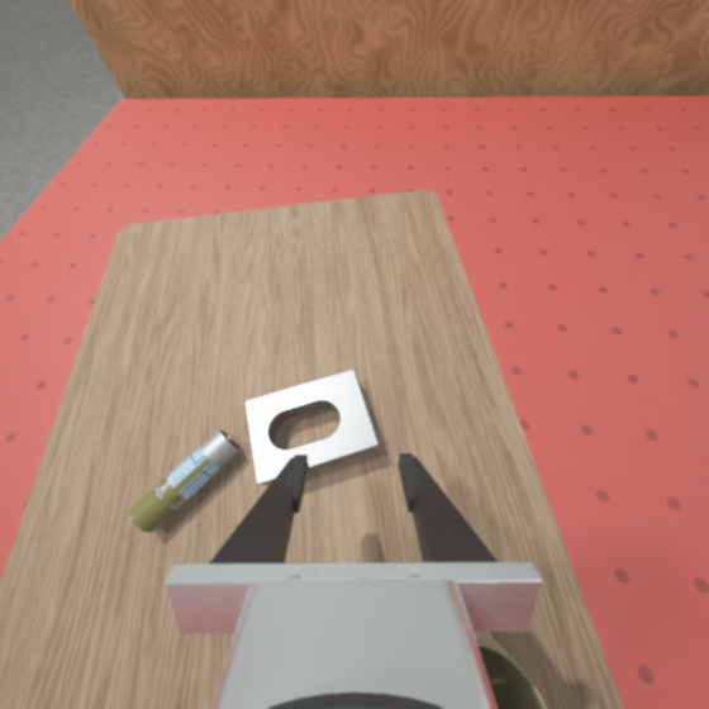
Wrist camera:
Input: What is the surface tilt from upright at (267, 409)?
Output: 89°.
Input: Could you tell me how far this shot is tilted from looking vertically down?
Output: 27°.
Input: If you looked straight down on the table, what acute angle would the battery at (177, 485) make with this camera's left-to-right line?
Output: 46°.
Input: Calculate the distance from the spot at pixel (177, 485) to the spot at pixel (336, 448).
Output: 10.4 cm.
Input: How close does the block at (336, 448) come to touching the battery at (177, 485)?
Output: 1.2 cm.
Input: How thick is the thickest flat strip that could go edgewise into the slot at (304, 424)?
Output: 2.9 cm.
